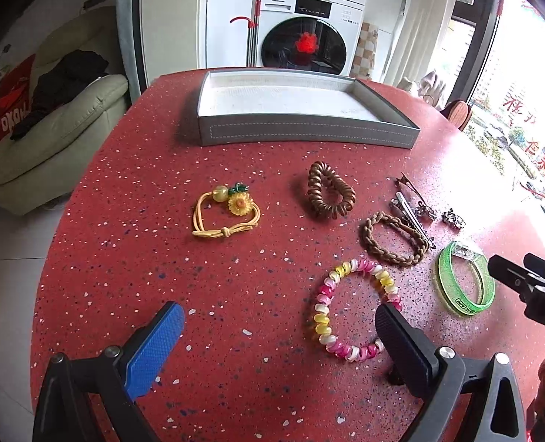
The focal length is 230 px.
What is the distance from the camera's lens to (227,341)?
120 millimetres

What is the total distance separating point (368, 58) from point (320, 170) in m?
1.491

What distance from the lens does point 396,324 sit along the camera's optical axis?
3.16 inches

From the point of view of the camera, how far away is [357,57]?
3.636ft

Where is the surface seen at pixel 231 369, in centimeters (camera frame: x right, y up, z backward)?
(-2.4, -8.4, -10.9)

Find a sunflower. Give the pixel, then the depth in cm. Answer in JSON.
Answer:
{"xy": [226, 216], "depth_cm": 17.8}

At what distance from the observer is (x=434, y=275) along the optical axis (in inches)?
6.16

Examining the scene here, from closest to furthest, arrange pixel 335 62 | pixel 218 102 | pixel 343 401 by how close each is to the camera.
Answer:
pixel 343 401, pixel 218 102, pixel 335 62

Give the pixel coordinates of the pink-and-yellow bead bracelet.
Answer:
[354,310]

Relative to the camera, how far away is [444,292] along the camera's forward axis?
144 mm

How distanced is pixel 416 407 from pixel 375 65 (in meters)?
1.737

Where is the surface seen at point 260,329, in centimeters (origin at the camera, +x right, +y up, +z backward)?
(-0.8, -6.5, -12.6)

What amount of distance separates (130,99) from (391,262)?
4.341ft

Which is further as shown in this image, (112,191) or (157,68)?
(157,68)

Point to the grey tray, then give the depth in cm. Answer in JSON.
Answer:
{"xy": [306, 133], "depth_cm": 24.6}

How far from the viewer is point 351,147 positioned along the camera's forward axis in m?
0.260

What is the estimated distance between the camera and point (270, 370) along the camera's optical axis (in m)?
0.111

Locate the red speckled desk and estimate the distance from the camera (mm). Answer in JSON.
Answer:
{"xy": [239, 273], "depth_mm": 149}

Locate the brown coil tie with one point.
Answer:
[330,196]

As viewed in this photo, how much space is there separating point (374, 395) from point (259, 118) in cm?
25.8

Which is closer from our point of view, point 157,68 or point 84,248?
point 84,248

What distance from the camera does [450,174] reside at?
26.6 cm
